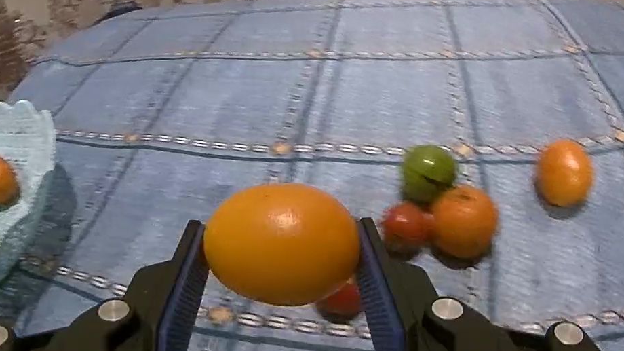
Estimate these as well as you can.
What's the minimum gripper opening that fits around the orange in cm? 4.2 cm.
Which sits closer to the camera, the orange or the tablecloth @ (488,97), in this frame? The orange.
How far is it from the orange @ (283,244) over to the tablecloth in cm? 25.7 cm.
